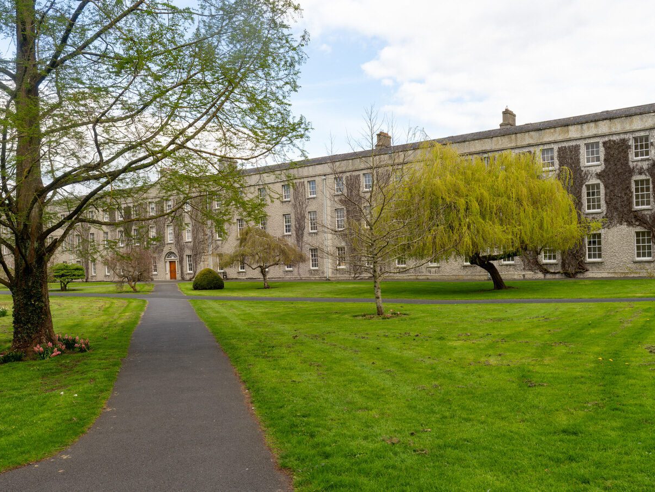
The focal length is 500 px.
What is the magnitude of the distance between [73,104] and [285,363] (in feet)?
21.7

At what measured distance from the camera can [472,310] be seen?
18728mm

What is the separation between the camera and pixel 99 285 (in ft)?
164

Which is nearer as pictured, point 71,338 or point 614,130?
point 71,338

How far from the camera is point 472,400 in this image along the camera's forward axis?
23.7 ft

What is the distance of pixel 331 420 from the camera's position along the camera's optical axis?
6512 mm

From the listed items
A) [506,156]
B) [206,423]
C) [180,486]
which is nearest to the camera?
[180,486]

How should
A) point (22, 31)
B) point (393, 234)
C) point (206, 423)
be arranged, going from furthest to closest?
point (393, 234) > point (22, 31) > point (206, 423)

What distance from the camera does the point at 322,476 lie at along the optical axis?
190 inches

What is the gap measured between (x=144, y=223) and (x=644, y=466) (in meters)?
14.0

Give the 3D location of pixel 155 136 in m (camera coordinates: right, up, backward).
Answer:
(-3.64, 2.31, -10.42)

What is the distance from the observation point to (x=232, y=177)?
11963 mm

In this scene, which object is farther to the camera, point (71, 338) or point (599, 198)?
point (599, 198)

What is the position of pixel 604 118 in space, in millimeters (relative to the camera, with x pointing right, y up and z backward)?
(17641, 8105, -33119)

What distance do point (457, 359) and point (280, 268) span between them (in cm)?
3933

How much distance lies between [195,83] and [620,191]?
1241 inches

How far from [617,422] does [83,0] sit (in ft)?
39.6

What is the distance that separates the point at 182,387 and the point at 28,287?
568cm

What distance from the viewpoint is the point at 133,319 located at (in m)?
19.9

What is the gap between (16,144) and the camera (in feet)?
33.7

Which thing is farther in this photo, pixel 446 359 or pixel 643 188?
pixel 643 188

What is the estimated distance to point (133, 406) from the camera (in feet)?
24.6

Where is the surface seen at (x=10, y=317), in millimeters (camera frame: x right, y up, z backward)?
(-13784, -3096, -21083)
